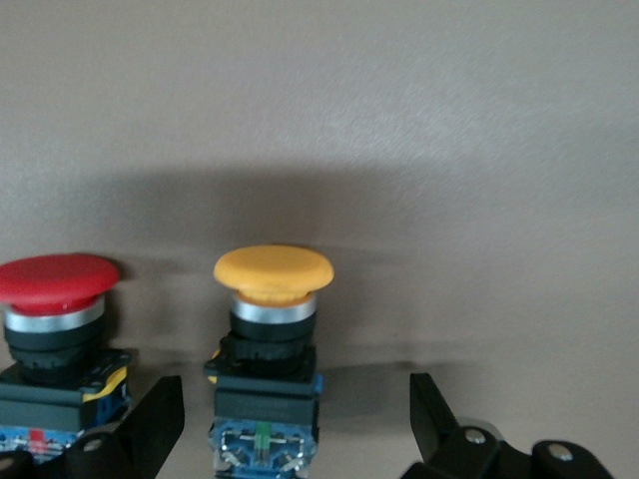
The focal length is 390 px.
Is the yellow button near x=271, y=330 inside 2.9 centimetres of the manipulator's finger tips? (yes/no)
no
